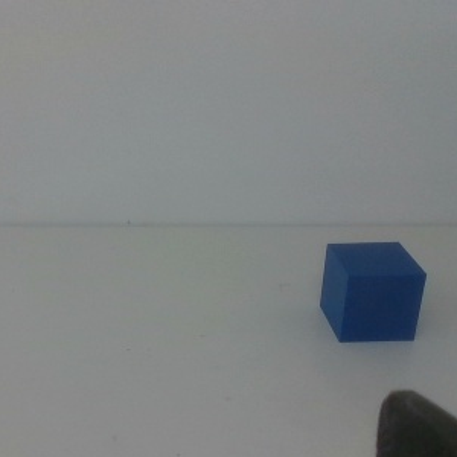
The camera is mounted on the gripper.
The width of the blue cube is 6.6 cm.
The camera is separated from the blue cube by 44.0 cm.
